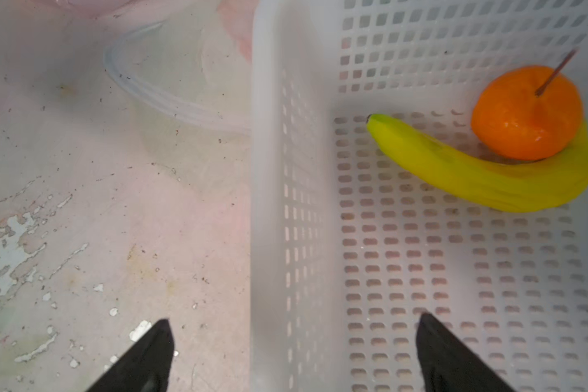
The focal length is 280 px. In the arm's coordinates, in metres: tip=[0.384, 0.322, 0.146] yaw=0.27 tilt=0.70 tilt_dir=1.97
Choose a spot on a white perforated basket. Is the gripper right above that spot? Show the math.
White perforated basket: pixel (389, 31)
Spot straight below the gripper: (297, 301)
Offset right in the picture ~ 0.061 m
Offset up in the picture ~ 0.154 m
Picture right, in the arm's axes = (cos(yaw), sin(yaw)) = (cos(0.27), sin(0.27)) = (0.964, 0.267)
Picture up, in the arm's axes = (-sin(yaw), cos(yaw)) = (-0.267, 0.964)
Move = offset right * picture right + offset up * picture up = 0.061 * (0.964, 0.267) + 0.154 * (-0.267, 0.964) = (0.018, 0.165) m
Target = tip + move = (0.384, 0.322) + (0.018, 0.165) = (0.402, 0.487) m
Length of the move = sqrt(0.018**2 + 0.165**2) = 0.166 m
Lined up (within 0.02 m)? 0.166 >= 0.02, so no
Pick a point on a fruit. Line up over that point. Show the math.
Fruit: pixel (529, 187)
Spot straight below the gripper: (297, 301)
Offset right in the picture ~ 0.155 m
Offset up in the picture ~ 0.060 m
Picture right, in the arm's axes = (cos(yaw), sin(yaw)) = (cos(0.27), sin(0.27)) = (0.964, 0.267)
Picture up, in the arm's axes = (-sin(yaw), cos(yaw)) = (-0.267, 0.964)
Move = offset right * picture right + offset up * picture up = 0.155 * (0.964, 0.267) + 0.060 * (-0.267, 0.964) = (0.133, 0.099) m
Target = tip + move = (0.384, 0.322) + (0.133, 0.099) = (0.517, 0.421) m
Length of the move = sqrt(0.133**2 + 0.099**2) = 0.166 m
Lined up to begin with (within 0.02 m)? 0.166 >= 0.02, so no
